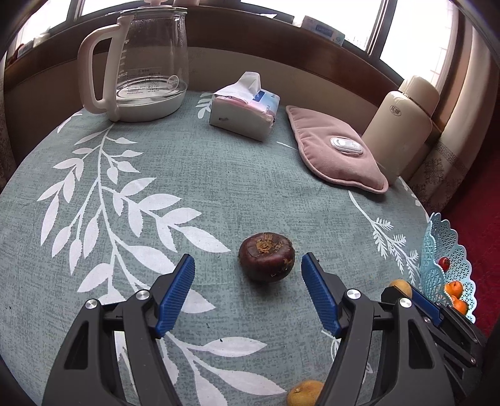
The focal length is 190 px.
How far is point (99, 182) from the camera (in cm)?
15.0
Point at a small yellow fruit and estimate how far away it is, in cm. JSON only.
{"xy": [400, 284], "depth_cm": 11.2}
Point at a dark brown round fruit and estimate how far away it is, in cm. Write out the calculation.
Location: (266, 255)
Edge pixels: (238, 257), (294, 257)
Size in pixels = 294 − 238 = 56 px
True size ≈ 4.0 cm
Distance from the camera = focal length × true size / size in pixels = 190 × 4.0 / 56 = 13.6 cm
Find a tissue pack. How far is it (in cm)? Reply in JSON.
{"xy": [243, 109], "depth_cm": 24.6}
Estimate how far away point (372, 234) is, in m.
0.208
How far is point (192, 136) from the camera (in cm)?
23.7
